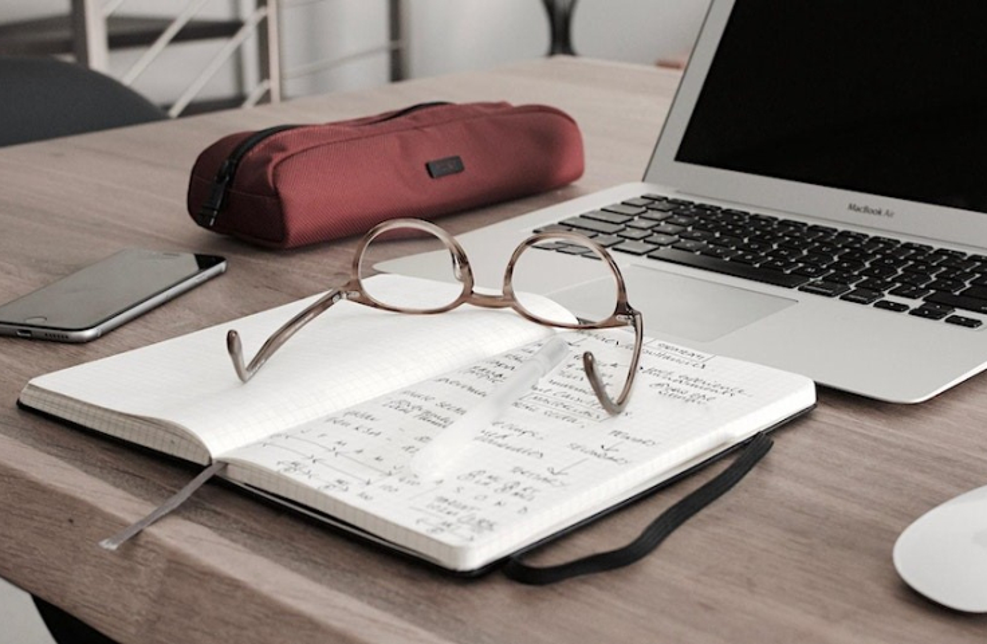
- physical length of the pencil case @ (378, 169): 8.7 inches.
- the notebook page @ (518, 448) maximum length: 8.9 inches.
- measured depth of the open notebook @ (407, 399): 32.0 inches.
- the notebook page @ (518, 448) observed depth: 30.2 inches.
